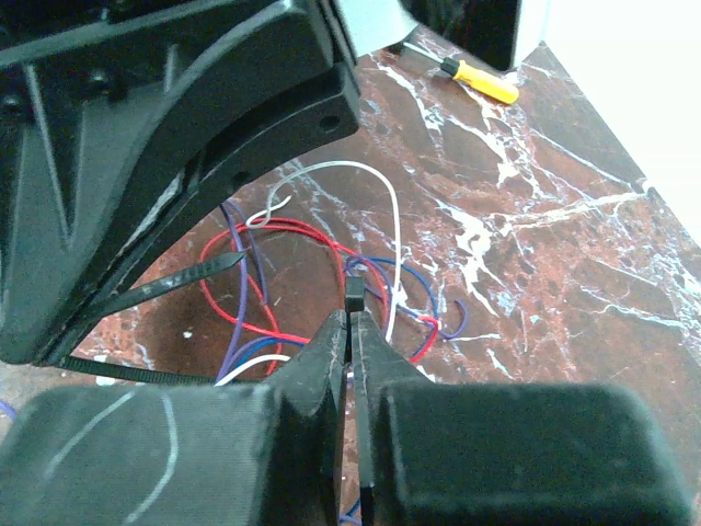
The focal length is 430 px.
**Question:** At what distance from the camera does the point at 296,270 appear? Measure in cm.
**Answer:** 24.1 centimetres

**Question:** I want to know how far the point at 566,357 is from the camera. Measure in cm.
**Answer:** 28.1 centimetres

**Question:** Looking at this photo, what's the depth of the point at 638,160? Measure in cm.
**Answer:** 49.1 centimetres

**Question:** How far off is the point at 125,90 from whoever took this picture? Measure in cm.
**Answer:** 11.7 centimetres

